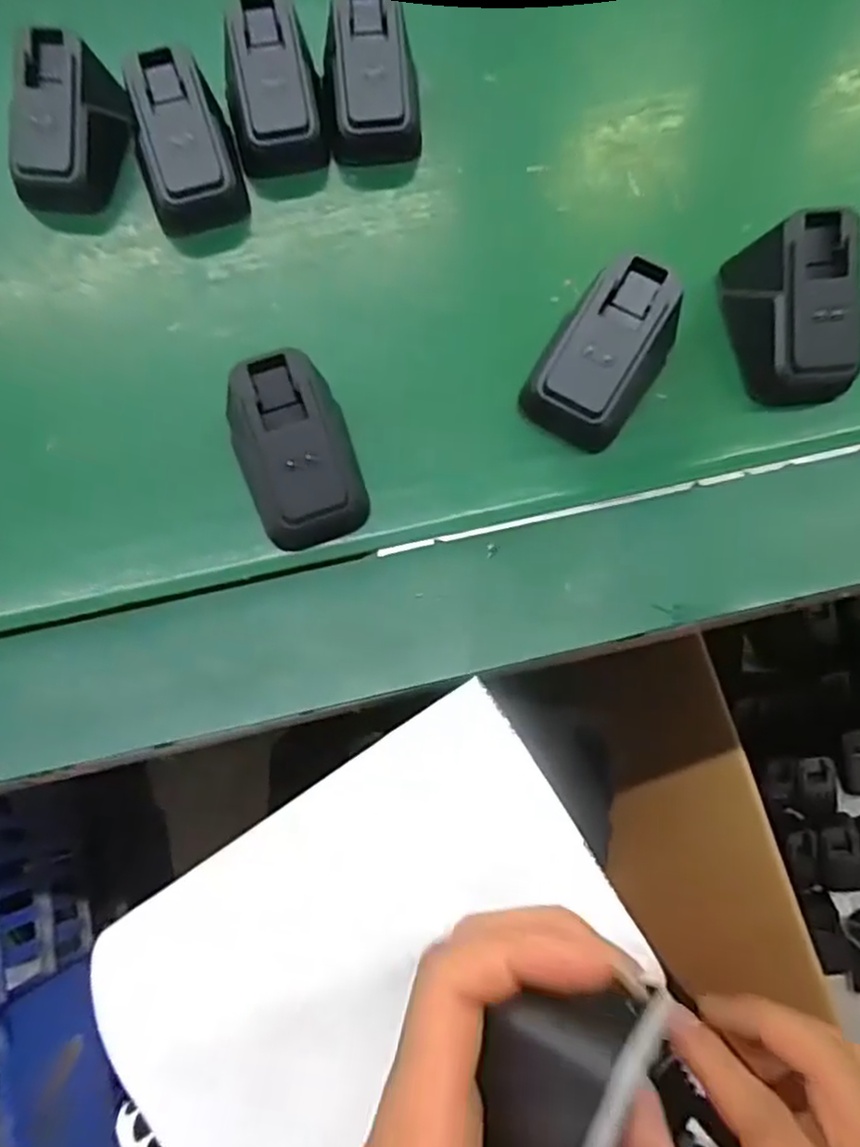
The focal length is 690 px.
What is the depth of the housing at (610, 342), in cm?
27.0
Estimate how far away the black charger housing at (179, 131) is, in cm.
30.3
